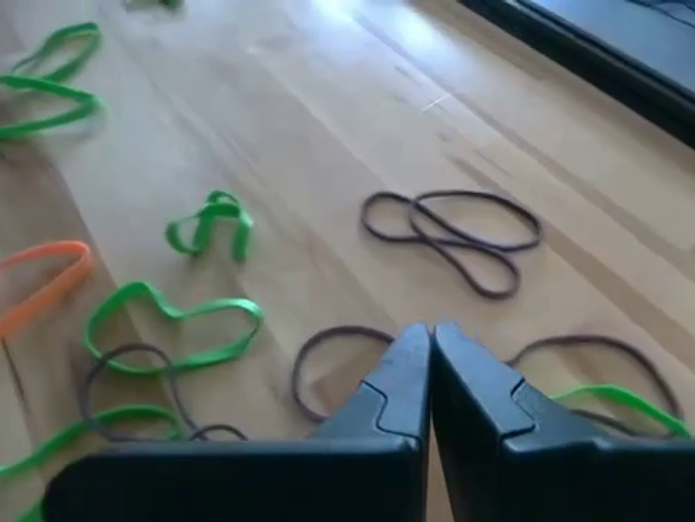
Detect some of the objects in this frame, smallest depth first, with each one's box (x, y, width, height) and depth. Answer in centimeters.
1. green rubber band: [552, 384, 140, 54]; 18.3 cm
2. green rubber band: [165, 190, 88, 71]; 22.2 cm

